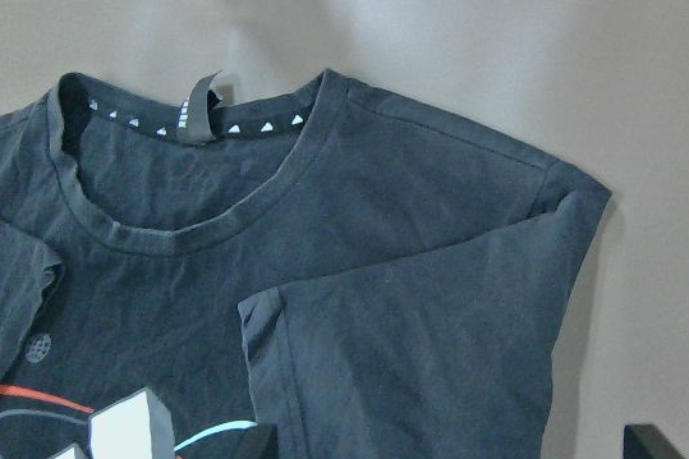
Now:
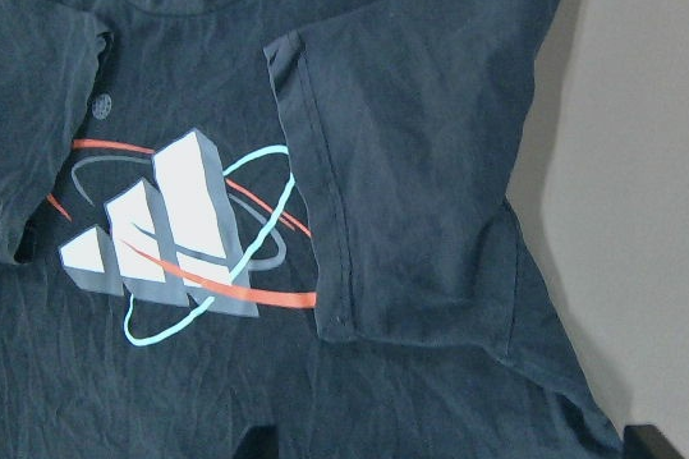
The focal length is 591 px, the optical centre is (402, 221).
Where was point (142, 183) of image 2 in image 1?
[73, 450]
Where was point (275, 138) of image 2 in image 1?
[242, 412]
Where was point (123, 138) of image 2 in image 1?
[57, 391]
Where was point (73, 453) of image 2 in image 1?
out of view
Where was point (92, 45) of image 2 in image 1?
[38, 277]
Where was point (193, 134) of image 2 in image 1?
[144, 395]
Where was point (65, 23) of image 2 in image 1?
[11, 248]
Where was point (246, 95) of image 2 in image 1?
[212, 355]
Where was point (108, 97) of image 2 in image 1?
[47, 338]
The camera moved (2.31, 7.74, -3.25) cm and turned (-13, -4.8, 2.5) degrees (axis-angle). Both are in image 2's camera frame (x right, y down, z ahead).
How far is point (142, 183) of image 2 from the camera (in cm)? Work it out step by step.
Match in image 1: (73, 450)
Lens distortion: small
With the camera's turn undone = (73, 450) rotated by (13, 4.8, -2.5) degrees = (158, 312)
Parallax in y = 312 − 183 = 129 px
Pixels from centre = 312 − 221 = 91 px
Depth = (focal length × move down − pixels from centre × move ahead) ÷ parallax = (591 × 7.74 − 91 × (-3.25)) ÷ 129 = (4574.34 − (-295.75)) ÷ 129 = 4870.09 ÷ 129 = 37.8 cm
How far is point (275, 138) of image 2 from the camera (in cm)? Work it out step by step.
Match in image 1: (242, 412)
Lens distortion: small
With the camera's turn undone = (242, 412) rotated by (13, 4.8, -2.5) degrees = (305, 275)
Parallax in y = 275 − 138 = 137 px
Pixels from centre = 275 − 221 = 54 px
Depth = (focal length × move down − pixels from centre × move ahead) ÷ parallax = (591 × 7.74 − 54 × (-3.25)) ÷ 137 = (4574.34 − (-175.5)) ÷ 137 = 4749.84 ÷ 137 = 34.7 cm
